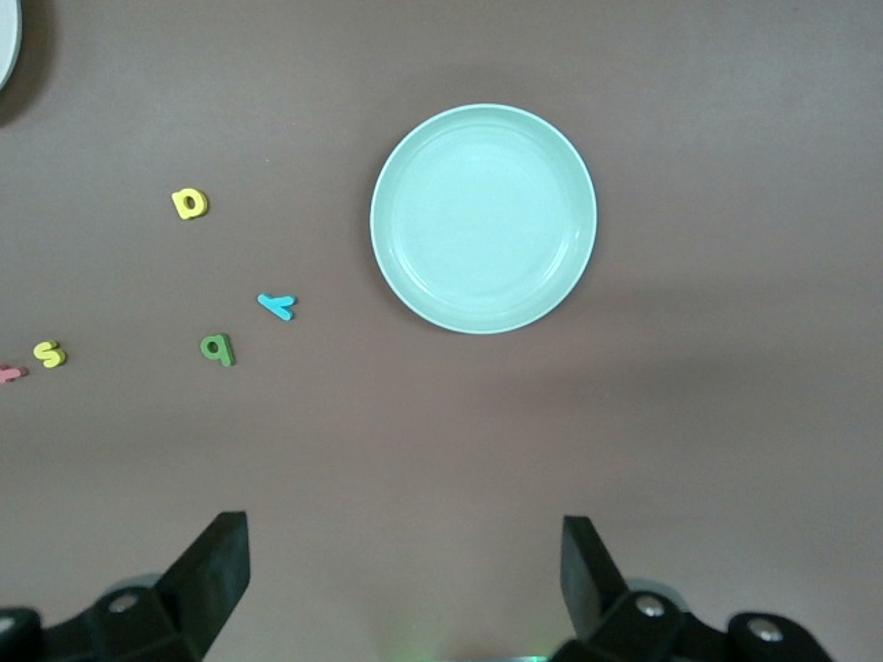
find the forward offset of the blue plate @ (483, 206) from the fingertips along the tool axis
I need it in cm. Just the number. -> 33.6
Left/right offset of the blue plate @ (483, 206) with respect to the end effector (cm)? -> right: 4.9
